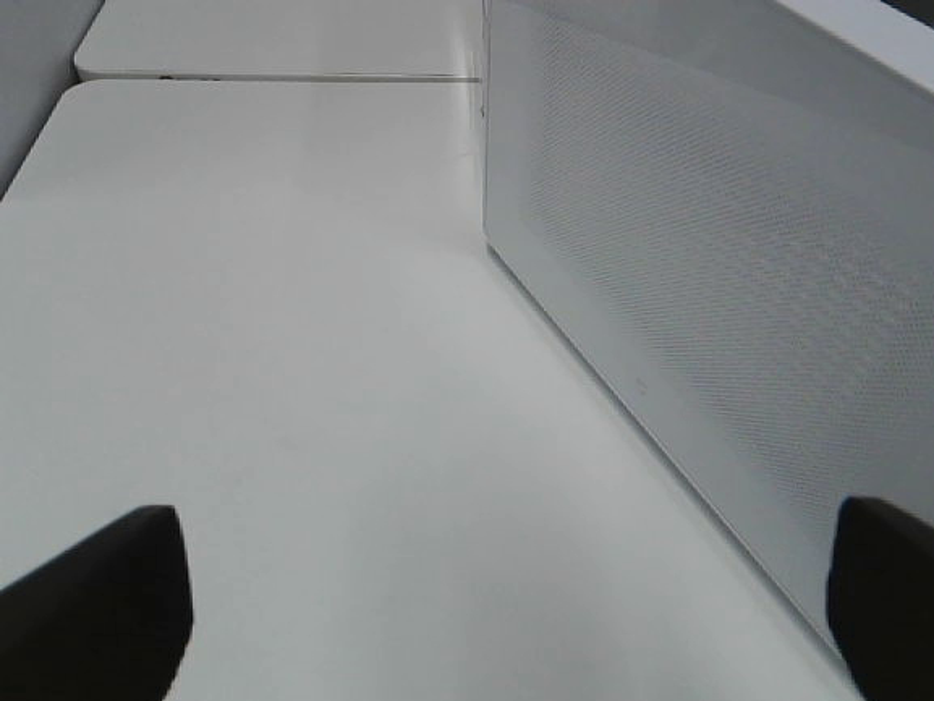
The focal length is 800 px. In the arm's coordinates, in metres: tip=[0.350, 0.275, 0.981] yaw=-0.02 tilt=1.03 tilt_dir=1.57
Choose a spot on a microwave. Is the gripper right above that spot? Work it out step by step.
Microwave: at (761, 308)
Spot straight below the gripper: below the picture
Error right in the picture ≈ 0.098 m
Error up in the picture ≈ 0.163 m
Picture right, in the arm's axes = (cos(yaw), sin(yaw)) = (cos(-0.02), sin(-0.02)) = (1.000, -0.020)
Picture up, in the arm's axes = (-sin(yaw), cos(yaw)) = (0.020, 1.000)
Move = error right × picture right + error up × picture up = 0.098 × (1.000, -0.020) + 0.163 × (0.020, 1.000) = (0.101, 0.161) m
Goal = tip + move = (0.350, 0.275) + (0.101, 0.161) = (0.451, 0.436) m
Distance to move = √(0.101² + 0.161²) = 0.190 m
Lined up (within 0.02 m)? 0.190 ≥ 0.02, so no
